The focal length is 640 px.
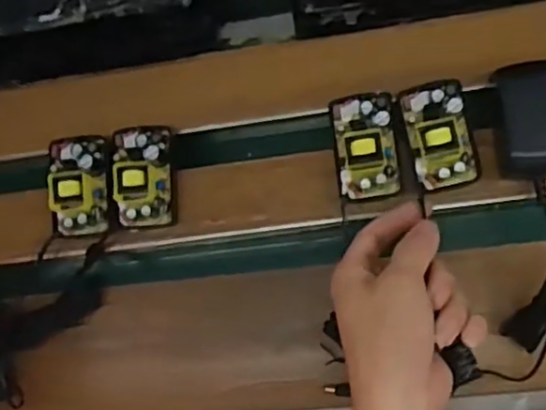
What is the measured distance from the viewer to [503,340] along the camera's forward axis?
17.57 inches

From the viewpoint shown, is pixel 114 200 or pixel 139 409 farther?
pixel 139 409

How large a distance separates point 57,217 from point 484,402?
12.81 inches

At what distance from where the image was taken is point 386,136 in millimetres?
419

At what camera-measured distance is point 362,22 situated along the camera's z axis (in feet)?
1.474

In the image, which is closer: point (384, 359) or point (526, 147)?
point (384, 359)

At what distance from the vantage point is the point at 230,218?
0.450 metres

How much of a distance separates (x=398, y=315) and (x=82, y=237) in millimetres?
241

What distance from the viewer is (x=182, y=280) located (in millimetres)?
524

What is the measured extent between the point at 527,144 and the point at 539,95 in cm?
3.1

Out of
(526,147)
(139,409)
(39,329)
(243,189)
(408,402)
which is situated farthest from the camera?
(139,409)

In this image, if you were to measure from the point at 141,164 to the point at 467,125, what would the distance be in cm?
21.6

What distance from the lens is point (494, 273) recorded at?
0.469 meters

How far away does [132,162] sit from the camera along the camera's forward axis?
0.436 meters

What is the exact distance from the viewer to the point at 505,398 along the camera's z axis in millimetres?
445

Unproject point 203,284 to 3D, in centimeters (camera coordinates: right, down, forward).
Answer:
(-5.7, 6.6, 52.8)

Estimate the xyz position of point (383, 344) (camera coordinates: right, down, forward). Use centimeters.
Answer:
(5.7, 7.2, 32.5)

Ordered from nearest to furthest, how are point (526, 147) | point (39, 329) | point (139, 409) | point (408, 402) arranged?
point (408, 402) < point (526, 147) < point (39, 329) < point (139, 409)

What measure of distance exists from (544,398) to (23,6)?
1.512ft

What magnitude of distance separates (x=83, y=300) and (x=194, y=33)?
0.220 metres

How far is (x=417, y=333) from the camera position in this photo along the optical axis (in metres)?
0.332

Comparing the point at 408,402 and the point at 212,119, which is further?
the point at 212,119

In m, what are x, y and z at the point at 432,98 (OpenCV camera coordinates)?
(0.103, -0.068, 0.417)
